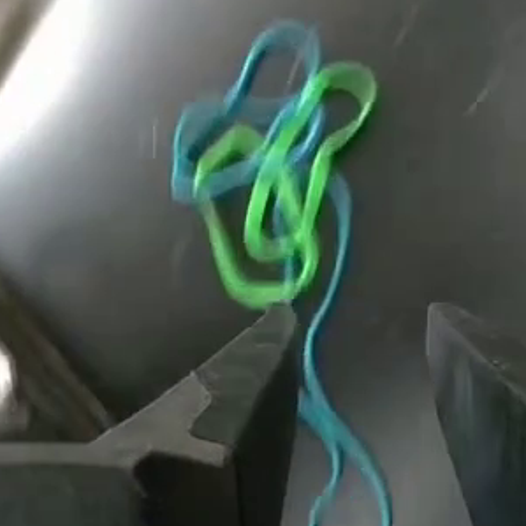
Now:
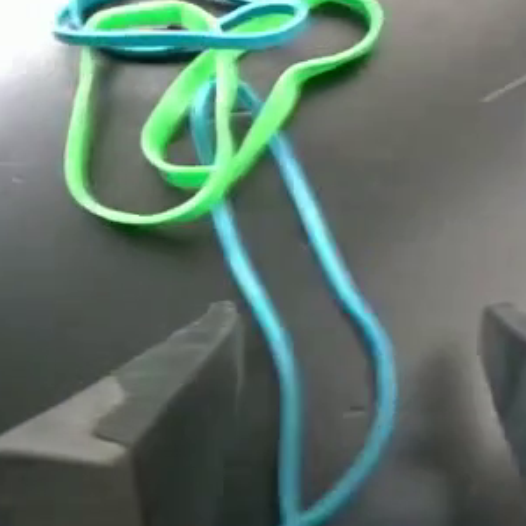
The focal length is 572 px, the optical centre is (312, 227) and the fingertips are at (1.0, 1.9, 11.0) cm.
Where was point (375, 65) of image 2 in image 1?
[382, 115]
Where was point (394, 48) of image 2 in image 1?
[392, 93]
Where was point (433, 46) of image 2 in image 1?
[417, 82]
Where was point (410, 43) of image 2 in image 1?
[401, 84]
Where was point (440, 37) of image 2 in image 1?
[418, 72]
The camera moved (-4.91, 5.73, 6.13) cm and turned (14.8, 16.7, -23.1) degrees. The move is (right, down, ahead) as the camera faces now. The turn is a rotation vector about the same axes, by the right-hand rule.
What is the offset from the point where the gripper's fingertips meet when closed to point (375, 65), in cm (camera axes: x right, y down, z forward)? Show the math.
In image 1: (382, 115)
Lens distortion: small
With the camera's turn undone = (382, 115) rotated by (-14.8, -16.7, 23.1) degrees = (226, 264)
Shift in y = 264 - 65 = 199 px
Pixels from centre = 264 - 227 = 37 px
Depth = (focal length * move down - pixels from centre * move ahead) / shift = (572 * 5.73 - 37 * 6.13) / 199 = (3277.56 - 226.81) / 199 = 3050.75 / 199 = 15.3 cm
Right of the camera = (x - centre x) * depth / focal length = (375 - 312) * 15.3 / 572 = 1.7 cm
Down from the camera = (y - centre y) * depth / focal length = (65 - 227) * 15.3 / 572 = -4.3 cm
Offset = (right, down, depth) - fingertips = (1.7, -4.3, 15.3) - (1.0, 1.9, 11.0) = (0.7, -6.2, 4.3) cm
Is that point where the fingertips would close? no
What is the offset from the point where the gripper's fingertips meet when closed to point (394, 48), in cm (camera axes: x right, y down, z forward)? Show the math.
In image 1: (392, 93)
Lens distortion: small
With the camera's turn undone = (392, 93) rotated by (-14.8, -16.7, 23.1) degrees = (243, 248)
Shift in y = 248 - 48 = 200 px
Pixels from centre = 248 - 227 = 21 px
Depth = (focal length * move down - pixels from centre * move ahead) / shift = (572 * 5.73 - 21 * 6.13) / 200 = (3277.56 - 128.73) / 200 = 3148.83 / 200 = 15.7 cm
Right of the camera = (x - centre x) * depth / focal length = (394 - 312) * 15.7 / 572 = 2.3 cm
Down from the camera = (y - centre y) * depth / focal length = (48 - 227) * 15.7 / 572 = -4.9 cm
Offset = (right, down, depth) - fingertips = (2.3, -4.9, 15.7) - (1.0, 1.9, 11.0) = (1.3, -6.8, 4.7) cm
Is that point where the fingertips would close? no
